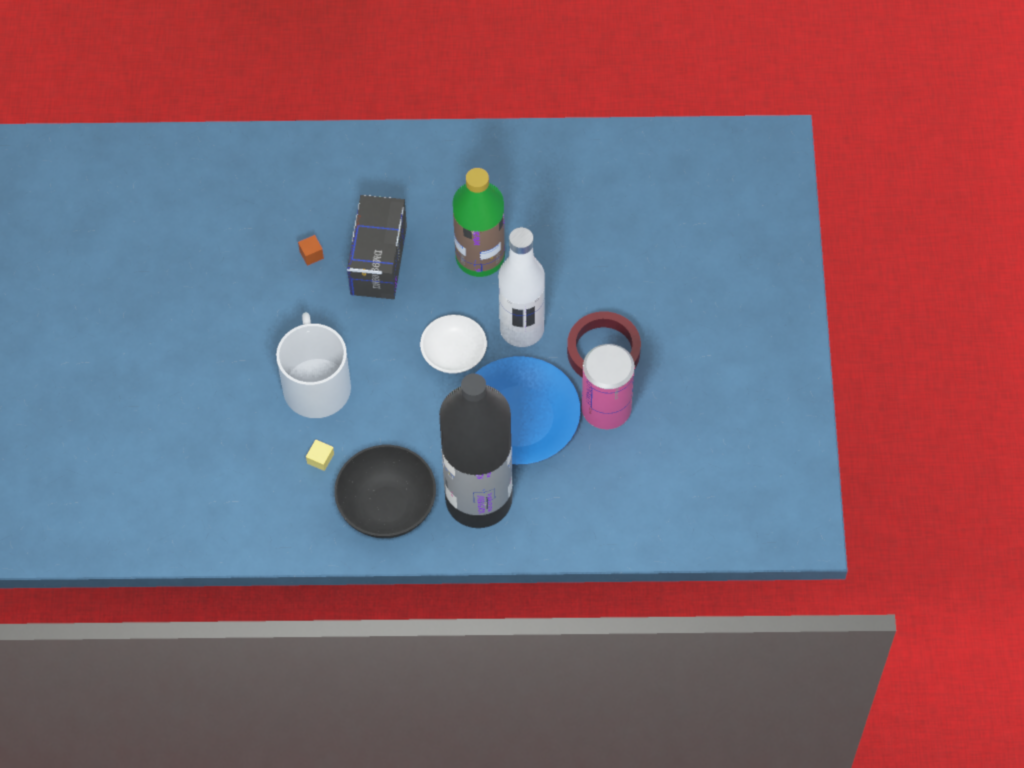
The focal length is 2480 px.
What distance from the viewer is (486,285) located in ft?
11.147

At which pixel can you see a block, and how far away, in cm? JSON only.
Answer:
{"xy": [310, 250], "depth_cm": 339.7}

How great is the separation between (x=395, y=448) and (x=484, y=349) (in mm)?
198

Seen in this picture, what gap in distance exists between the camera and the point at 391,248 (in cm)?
334.4

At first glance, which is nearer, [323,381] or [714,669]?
[714,669]

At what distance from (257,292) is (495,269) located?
0.327 m

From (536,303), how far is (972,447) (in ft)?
3.686

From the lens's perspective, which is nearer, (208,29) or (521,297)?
(521,297)

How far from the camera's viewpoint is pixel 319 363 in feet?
10.947

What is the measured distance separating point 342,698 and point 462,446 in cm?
34.0

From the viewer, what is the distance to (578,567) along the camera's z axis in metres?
3.195

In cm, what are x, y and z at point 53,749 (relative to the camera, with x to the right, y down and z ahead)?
(-58.6, 46.7, 316.8)

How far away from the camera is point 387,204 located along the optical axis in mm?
3378

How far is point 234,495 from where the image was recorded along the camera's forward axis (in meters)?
3.248

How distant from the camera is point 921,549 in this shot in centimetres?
400.5

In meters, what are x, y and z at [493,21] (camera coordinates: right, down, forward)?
(-0.034, -0.660, 4.515)

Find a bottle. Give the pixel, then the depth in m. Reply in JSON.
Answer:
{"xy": [521, 292], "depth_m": 3.227}

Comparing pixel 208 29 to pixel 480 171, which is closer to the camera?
pixel 480 171

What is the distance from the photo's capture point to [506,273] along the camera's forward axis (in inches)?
126.77
